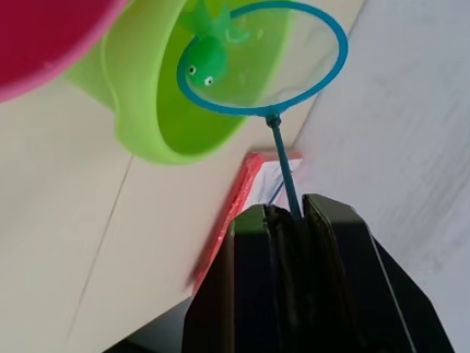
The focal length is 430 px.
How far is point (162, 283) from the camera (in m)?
0.531
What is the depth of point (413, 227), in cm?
66.1
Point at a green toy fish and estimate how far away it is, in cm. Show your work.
Pixel: (206, 59)
Endpoints: (184, 61), (231, 18)
Apparent size = sqrt((231 - 184)^2 + (61 - 18)^2) = 64 px
Real size ≈ 2.7 cm
Depth = focal length * real size / apparent size = 430 * 2.7 / 64 = 18.1 cm
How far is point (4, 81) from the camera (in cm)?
12.3
